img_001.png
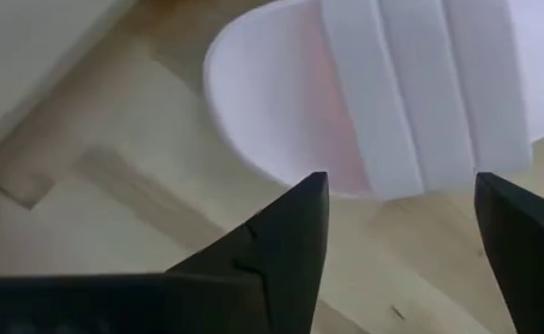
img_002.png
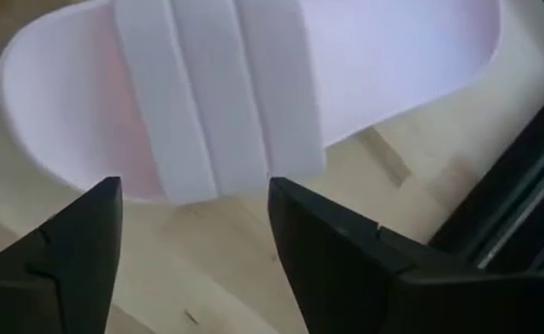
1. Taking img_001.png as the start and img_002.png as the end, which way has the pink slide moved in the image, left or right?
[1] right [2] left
[2] left
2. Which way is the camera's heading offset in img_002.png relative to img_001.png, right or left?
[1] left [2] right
[2] right
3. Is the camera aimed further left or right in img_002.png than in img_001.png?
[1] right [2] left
[1] right
